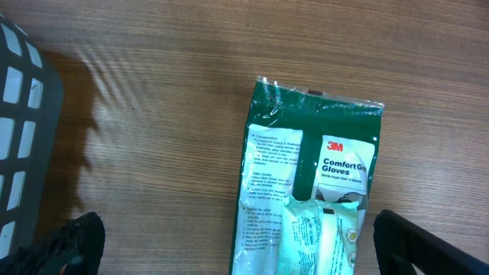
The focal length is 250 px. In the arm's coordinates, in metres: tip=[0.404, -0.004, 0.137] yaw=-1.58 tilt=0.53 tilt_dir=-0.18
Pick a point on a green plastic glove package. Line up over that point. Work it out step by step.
Green plastic glove package: pixel (313, 129)
Where the gripper would land: (228, 182)
Error right in the image ≈ 0.079 m
Error up in the image ≈ 0.052 m
Image right, in the arm's axes = (cos(yaw), sin(yaw)) = (cos(-1.58), sin(-1.58)) = (-0.009, -1.000)
Image up, in the arm's axes = (-sin(yaw), cos(yaw)) = (1.000, -0.009)
Move = error right × image right + error up × image up = 0.079 × (-0.009, -1.000) + 0.052 × (1.000, -0.009) = (0.051, -0.079) m
Goal = tip + move = (0.404, -0.004) + (0.051, -0.079) = (0.455, -0.083) m
Distance to move = √(0.051² + (-0.079)²) = 0.094 m
Lined up to begin with (within 0.02 m)? 0.094 ≥ 0.02, so no
